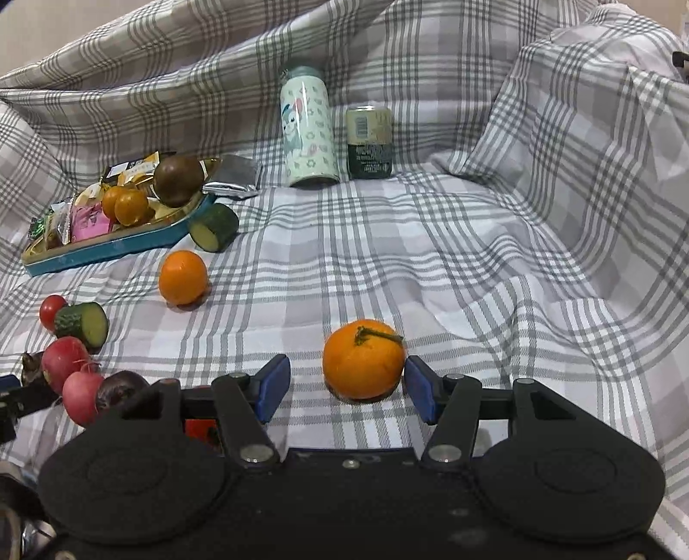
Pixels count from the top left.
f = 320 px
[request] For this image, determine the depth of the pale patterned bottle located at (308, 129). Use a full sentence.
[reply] Measured from the camera, the pale patterned bottle located at (308, 129) is 35.1 centimetres away.
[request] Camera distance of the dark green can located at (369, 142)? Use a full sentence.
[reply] The distance between the lens and the dark green can located at (369, 142) is 36.5 centimetres.
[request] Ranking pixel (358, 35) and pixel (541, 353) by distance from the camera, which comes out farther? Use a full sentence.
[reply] In terms of distance to the camera, between pixel (358, 35) and pixel (541, 353) the larger belongs to pixel (358, 35).
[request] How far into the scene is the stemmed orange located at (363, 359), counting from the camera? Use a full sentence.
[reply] The depth of the stemmed orange located at (363, 359) is 15.2 centimetres.
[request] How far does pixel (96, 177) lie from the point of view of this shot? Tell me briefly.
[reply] Along the camera's viewing axis, pixel (96, 177) is 40.0 centimetres out.
